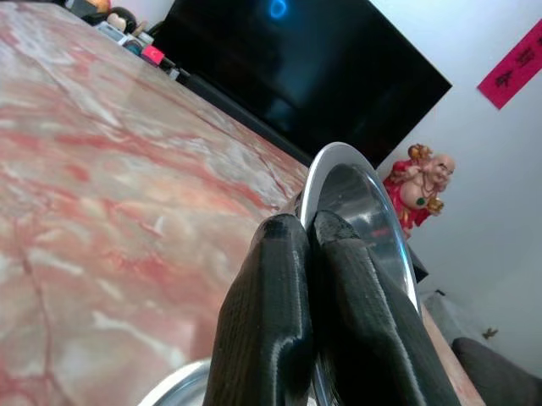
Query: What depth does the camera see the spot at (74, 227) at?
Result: ~27.5 centimetres
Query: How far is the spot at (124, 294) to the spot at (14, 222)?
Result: ~9.4 centimetres
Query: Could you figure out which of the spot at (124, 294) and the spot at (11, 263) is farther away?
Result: The spot at (124, 294)
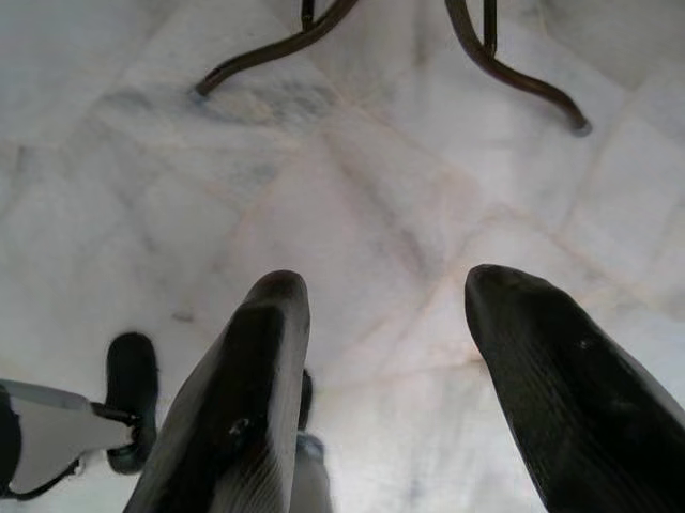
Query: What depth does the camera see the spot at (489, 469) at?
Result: ~62.8 centimetres
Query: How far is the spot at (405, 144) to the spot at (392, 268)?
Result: ~20.4 centimetres
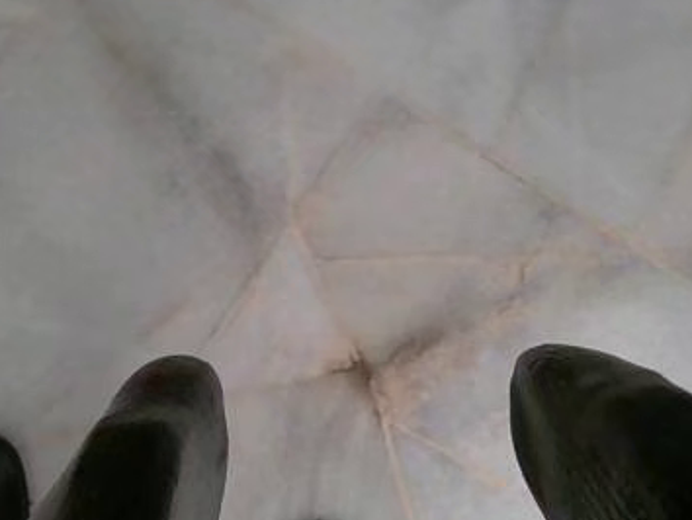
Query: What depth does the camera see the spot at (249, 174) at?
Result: ~70.8 centimetres
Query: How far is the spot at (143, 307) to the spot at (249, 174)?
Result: ~15.0 centimetres
